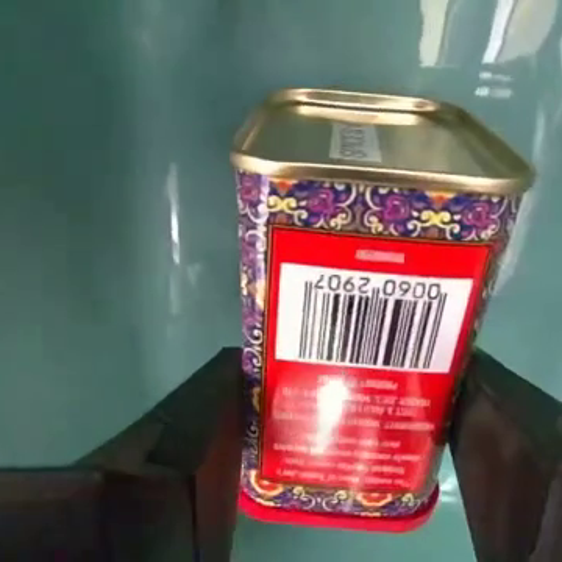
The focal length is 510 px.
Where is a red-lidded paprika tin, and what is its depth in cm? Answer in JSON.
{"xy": [383, 184], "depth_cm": 7.3}
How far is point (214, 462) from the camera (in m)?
0.073
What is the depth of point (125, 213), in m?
0.143
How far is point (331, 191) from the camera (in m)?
0.074
